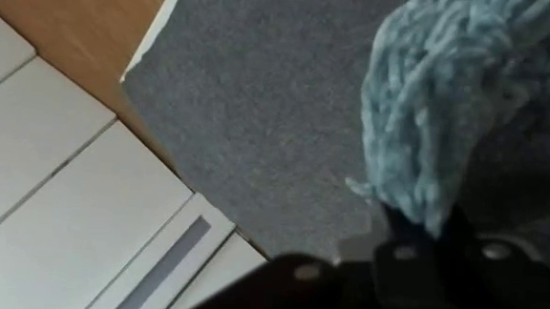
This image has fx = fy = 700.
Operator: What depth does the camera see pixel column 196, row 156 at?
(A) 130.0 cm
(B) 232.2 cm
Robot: (A)
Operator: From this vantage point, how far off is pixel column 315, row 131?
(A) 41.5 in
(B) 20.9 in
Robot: (A)
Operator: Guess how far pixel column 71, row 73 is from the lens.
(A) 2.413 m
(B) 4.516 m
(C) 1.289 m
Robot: (A)
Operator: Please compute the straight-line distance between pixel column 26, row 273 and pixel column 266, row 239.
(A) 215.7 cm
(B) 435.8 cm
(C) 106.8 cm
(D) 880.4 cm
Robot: (C)
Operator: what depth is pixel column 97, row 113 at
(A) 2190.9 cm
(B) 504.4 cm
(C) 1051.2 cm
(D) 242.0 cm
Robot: (D)
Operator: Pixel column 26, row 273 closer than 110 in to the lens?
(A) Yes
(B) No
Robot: (A)
